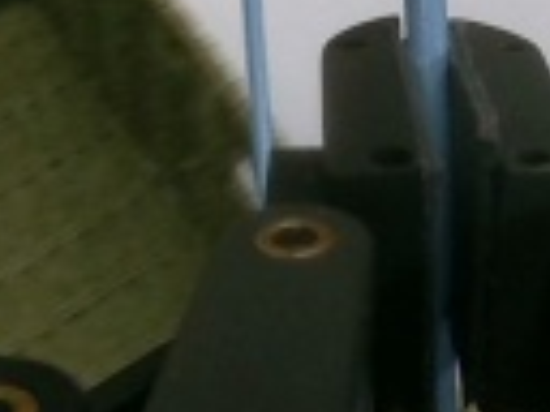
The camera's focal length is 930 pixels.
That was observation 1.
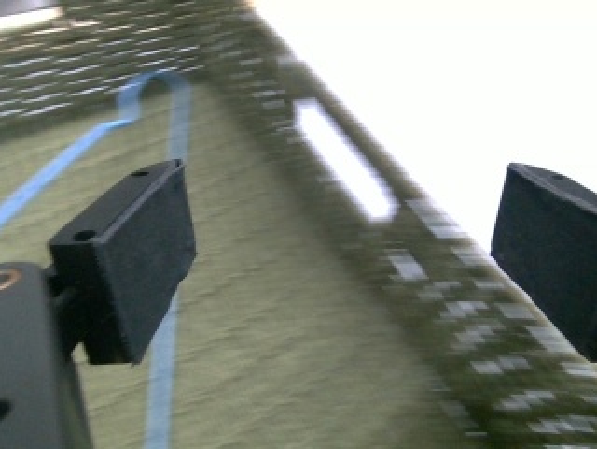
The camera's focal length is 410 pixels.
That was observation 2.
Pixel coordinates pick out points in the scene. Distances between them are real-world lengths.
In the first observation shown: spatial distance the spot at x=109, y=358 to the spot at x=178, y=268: 0.04 m
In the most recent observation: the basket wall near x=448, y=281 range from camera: 0.19 m
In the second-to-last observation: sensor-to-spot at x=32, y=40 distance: 0.36 m
